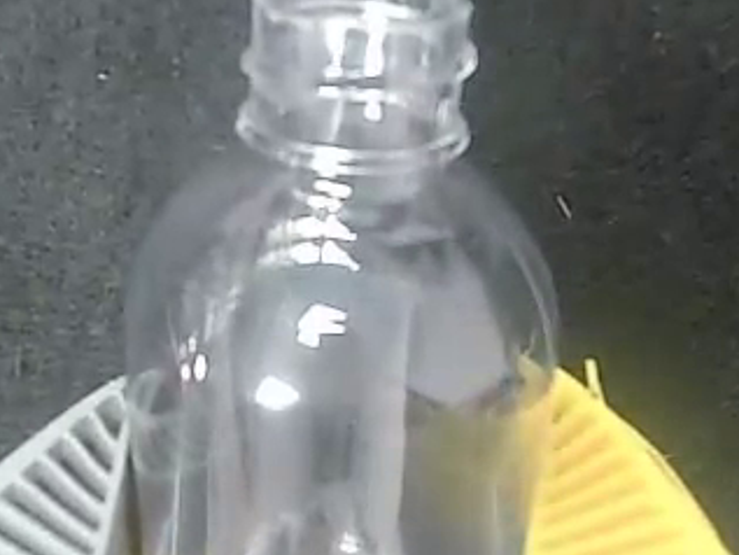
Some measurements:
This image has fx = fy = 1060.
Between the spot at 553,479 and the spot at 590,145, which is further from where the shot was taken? the spot at 590,145
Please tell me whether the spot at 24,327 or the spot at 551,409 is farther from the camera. the spot at 24,327
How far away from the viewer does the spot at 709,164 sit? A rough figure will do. 14 cm
